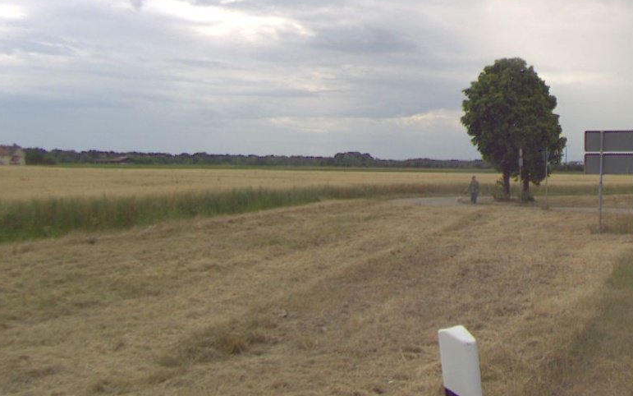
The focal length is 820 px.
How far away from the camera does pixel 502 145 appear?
154 ft

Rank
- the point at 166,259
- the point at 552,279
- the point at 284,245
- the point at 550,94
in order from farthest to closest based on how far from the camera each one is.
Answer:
the point at 550,94
the point at 284,245
the point at 166,259
the point at 552,279

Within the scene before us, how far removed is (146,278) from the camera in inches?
515

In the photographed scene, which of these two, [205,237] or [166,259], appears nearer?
[166,259]

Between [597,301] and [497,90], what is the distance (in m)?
37.3

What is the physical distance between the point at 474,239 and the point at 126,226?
9189 millimetres

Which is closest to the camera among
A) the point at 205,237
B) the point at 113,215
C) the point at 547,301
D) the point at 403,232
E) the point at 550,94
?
the point at 547,301

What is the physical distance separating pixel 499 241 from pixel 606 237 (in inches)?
119

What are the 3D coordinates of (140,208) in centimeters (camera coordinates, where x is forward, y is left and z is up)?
(2546, 506, -27)

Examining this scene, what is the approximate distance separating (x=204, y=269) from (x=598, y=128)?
44.6ft

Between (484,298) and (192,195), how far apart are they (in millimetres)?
20826

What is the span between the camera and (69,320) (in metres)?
9.32

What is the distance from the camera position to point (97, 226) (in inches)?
888

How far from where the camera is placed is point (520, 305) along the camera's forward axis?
377 inches

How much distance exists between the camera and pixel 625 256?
14942mm

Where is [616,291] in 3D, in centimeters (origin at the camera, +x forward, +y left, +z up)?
(1043, -399, -121)

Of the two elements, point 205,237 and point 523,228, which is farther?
point 523,228

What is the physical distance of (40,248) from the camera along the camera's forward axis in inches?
675

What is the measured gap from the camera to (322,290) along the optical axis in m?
11.1

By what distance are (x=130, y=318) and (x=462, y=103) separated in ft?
131

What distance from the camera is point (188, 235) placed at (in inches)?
790

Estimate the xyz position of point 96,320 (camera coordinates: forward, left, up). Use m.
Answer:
(9.14, 2.25, -1.23)

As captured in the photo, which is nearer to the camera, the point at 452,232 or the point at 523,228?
the point at 452,232
